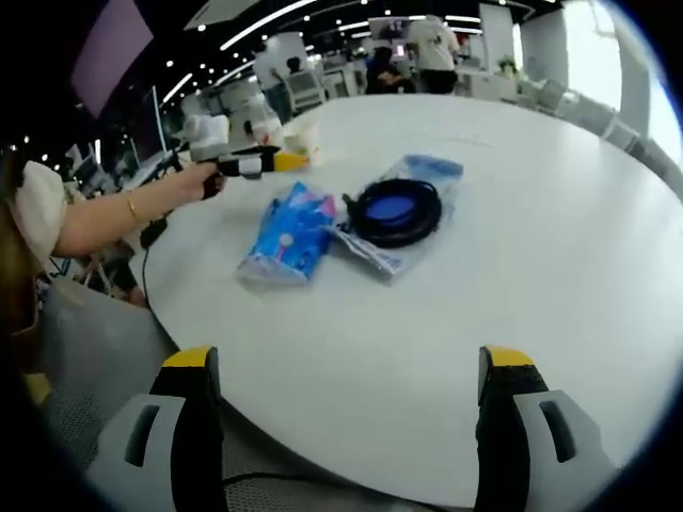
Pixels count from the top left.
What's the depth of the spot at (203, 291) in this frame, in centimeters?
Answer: 26.0 cm.
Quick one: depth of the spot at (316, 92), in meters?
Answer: 2.384 m.
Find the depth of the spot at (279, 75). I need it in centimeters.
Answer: 248.7 cm.
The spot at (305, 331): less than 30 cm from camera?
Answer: Yes.
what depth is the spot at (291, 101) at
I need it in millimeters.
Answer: 2594 mm.
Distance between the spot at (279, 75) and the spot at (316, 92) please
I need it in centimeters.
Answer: 83.1 cm.
